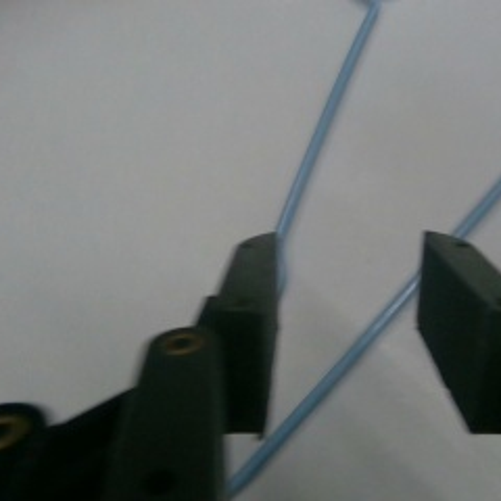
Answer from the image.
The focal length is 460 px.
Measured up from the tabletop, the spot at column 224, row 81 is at zero centimetres.
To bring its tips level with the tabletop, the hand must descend five centimetres.
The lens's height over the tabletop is sixteen centimetres.
